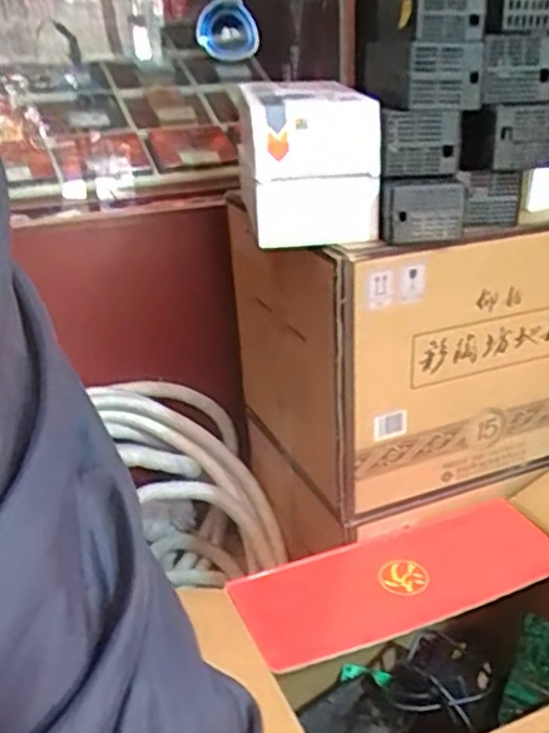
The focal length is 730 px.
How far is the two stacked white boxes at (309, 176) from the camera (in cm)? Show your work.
Edges: (309, 82), (309, 247)
Real span ≈ 15.9 cm
Span in pixels = 247 - 82 = 165 px
Depth = focal length × real span / span in pixels = 730 × 15.9 / 165 = 70.3 cm
